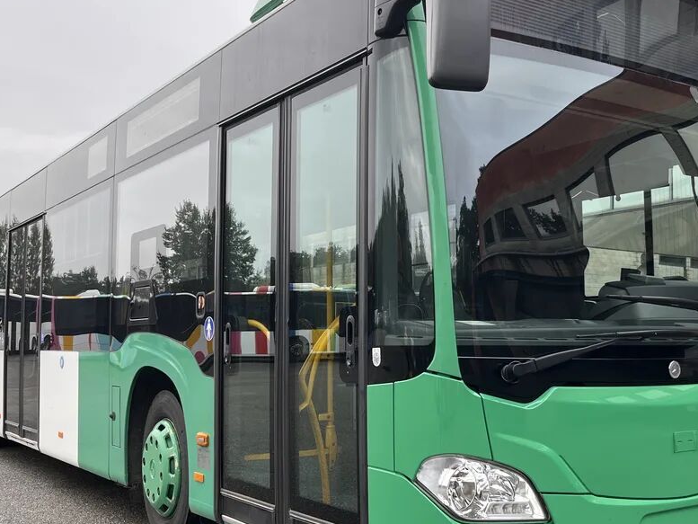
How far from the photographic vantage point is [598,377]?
129 inches

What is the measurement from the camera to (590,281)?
3388 millimetres

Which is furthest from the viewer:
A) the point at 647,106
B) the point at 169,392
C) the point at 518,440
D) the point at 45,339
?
the point at 45,339

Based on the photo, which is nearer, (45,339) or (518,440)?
(518,440)

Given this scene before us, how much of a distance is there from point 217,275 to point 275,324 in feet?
2.24

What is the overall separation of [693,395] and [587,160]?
1.05 metres

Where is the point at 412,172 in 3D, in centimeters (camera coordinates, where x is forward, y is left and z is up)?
(329, -24, 34)

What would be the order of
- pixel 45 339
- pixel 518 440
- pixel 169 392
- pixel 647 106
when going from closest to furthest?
pixel 518 440 → pixel 647 106 → pixel 169 392 → pixel 45 339

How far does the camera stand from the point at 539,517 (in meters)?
3.10

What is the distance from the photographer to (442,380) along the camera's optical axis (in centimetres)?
309

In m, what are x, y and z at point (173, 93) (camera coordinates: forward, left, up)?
(5.58, 1.10, 1.06)

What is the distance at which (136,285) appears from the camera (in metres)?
5.76

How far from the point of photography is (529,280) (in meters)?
3.24

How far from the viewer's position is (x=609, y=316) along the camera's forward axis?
11.0 ft

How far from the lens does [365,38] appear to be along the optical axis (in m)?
3.60

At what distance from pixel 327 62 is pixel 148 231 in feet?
7.37

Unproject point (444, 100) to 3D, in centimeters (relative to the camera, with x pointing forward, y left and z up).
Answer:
(330, -36, 61)

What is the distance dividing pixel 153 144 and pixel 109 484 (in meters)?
3.61

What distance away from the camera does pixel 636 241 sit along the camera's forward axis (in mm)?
3623

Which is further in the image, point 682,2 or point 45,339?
point 45,339

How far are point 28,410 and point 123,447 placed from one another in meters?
2.72

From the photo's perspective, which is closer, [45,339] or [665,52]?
[665,52]

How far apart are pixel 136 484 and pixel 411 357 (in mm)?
3128
